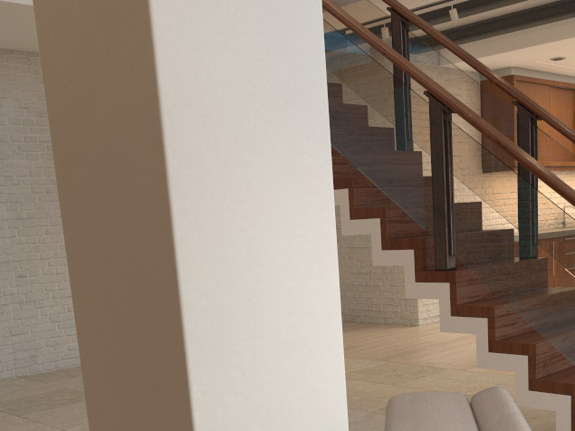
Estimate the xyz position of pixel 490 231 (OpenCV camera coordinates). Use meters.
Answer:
(1.09, 0.08, 4.27)

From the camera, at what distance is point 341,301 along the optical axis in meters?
9.64

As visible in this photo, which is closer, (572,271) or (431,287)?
(572,271)

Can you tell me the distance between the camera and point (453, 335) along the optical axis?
793cm

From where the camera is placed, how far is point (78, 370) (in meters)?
7.42

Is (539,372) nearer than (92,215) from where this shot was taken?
No

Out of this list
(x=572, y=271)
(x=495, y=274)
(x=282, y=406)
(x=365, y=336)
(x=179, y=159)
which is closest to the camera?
(x=179, y=159)

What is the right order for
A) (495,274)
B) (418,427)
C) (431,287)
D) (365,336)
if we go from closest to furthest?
(418,427) → (495,274) → (431,287) → (365,336)

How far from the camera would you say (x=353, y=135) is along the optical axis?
5004 millimetres

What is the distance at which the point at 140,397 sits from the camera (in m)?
1.70

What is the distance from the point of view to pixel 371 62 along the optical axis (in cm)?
487

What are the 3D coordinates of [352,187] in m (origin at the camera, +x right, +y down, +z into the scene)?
(0.40, -0.16, 4.96)

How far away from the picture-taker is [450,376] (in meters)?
5.92

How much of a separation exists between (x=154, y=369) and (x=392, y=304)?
7.55m

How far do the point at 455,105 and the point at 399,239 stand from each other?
818 mm

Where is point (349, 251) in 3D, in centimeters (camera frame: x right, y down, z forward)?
(73, 42, 952)

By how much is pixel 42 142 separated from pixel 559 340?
533cm

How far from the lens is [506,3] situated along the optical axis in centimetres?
690

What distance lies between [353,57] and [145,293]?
3562mm

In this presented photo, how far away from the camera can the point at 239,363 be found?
165 cm

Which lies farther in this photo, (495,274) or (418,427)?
(495,274)

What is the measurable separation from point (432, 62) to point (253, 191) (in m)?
4.20

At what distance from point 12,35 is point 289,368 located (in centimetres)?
603
